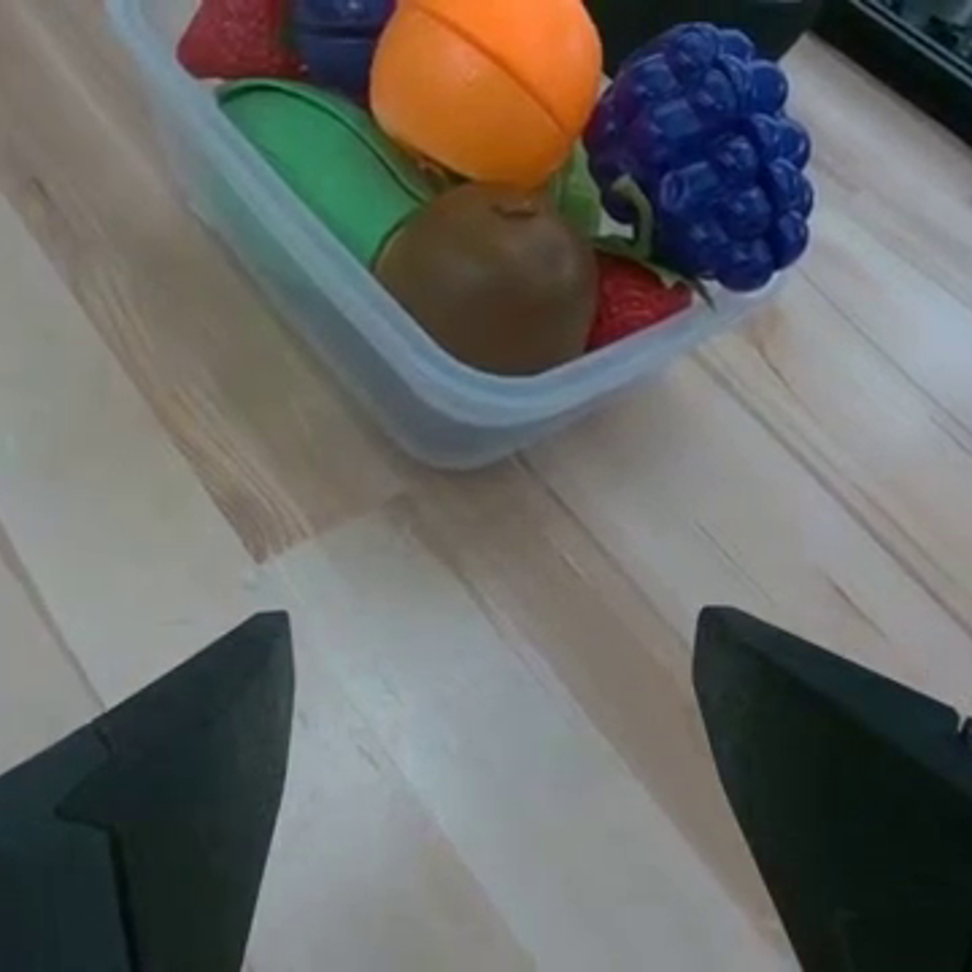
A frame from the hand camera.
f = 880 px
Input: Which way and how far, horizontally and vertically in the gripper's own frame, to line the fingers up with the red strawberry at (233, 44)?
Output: Left: 60 mm / up: 86 mm.
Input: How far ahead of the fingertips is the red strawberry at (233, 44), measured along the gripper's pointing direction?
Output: 168 mm.
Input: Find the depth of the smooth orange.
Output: 187 mm.
